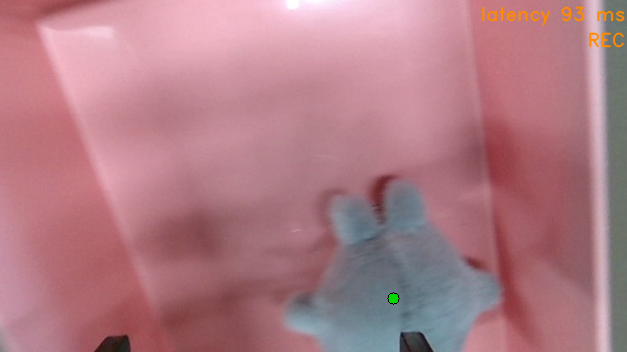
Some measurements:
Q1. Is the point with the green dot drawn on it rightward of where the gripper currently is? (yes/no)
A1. Yes

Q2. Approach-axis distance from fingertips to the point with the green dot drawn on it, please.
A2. 63 millimeters

